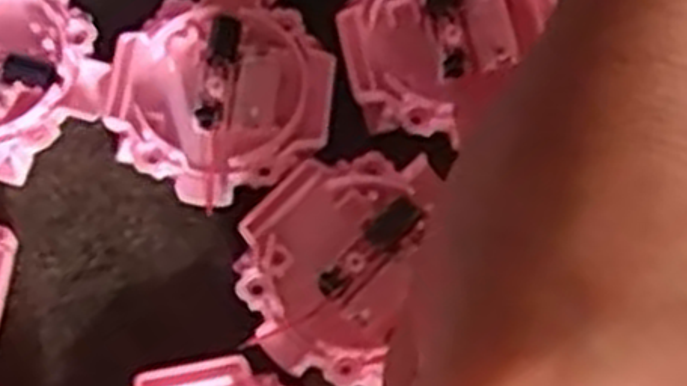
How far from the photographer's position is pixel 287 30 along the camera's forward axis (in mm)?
275

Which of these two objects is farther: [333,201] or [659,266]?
[333,201]

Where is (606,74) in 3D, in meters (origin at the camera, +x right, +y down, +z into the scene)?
(0.040, -0.018, 0.181)

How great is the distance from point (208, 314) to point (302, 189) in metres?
0.04

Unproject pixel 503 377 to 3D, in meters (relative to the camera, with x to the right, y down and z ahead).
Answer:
(0.021, 0.024, 0.153)

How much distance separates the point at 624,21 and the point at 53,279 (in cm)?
14.6

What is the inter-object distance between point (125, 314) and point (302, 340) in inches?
1.72

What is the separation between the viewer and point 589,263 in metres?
0.16

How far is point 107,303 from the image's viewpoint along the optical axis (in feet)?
0.87

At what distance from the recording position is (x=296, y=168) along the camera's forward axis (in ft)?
0.87

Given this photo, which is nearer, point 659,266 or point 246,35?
point 659,266

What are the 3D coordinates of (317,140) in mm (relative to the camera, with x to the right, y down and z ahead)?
(-6, -12, 267)

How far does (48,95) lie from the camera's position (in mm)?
268

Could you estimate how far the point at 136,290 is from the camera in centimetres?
26.8

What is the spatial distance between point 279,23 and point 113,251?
67 millimetres

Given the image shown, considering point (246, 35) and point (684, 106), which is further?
point (246, 35)

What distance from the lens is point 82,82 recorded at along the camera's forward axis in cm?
27.6

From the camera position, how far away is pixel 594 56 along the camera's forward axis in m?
0.18

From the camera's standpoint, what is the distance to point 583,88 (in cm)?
18.1
